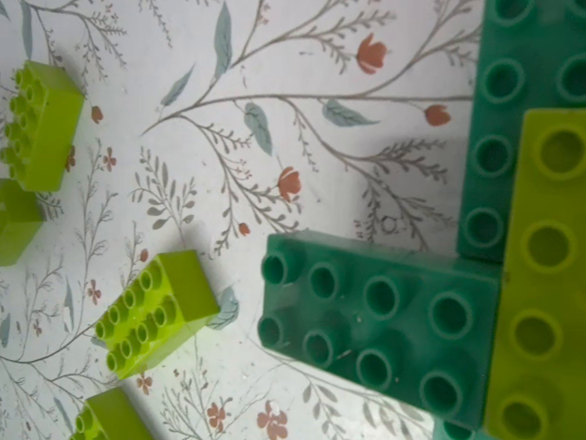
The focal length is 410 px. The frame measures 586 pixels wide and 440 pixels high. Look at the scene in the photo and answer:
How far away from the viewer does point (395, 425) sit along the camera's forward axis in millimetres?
137

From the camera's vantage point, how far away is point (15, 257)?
1.069ft

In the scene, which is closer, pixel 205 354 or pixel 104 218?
pixel 205 354

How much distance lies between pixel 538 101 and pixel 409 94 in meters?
0.048

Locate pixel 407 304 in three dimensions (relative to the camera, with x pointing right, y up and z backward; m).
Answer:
(0.026, -0.018, -0.090)

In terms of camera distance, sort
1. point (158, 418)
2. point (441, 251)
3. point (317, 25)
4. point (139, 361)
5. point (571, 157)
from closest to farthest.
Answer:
point (571, 157) < point (441, 251) < point (317, 25) < point (139, 361) < point (158, 418)

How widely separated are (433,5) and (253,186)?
0.092 meters

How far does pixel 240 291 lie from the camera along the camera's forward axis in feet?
0.602

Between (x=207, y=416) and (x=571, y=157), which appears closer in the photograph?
(x=571, y=157)

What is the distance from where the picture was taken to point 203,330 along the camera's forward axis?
0.200 meters

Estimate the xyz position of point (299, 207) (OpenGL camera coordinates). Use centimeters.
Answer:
(0.3, 0.4, -16.1)

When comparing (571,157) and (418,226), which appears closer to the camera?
(571,157)

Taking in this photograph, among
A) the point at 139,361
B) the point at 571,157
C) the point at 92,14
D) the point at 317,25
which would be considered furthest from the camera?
the point at 92,14

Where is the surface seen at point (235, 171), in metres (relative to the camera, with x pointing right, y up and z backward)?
(-0.023, 0.019, -0.182)

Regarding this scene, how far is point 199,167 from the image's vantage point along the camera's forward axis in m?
0.197

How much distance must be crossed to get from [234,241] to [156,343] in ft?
0.182

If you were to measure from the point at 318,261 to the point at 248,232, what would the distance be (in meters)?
0.076

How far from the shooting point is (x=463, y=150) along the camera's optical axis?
0.392 feet

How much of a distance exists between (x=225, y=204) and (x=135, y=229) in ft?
0.231

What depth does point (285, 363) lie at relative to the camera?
0.168m

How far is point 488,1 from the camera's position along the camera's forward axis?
9.4cm

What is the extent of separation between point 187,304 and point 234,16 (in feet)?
0.377

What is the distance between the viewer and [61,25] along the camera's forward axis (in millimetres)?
271
